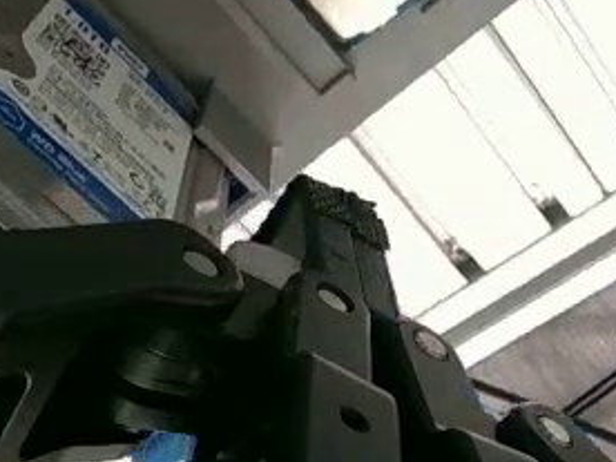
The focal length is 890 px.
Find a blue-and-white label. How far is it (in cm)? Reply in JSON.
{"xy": [88, 112], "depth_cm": 23.6}
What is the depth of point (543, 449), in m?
0.113
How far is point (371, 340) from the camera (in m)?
0.130
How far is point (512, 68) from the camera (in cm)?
31.7
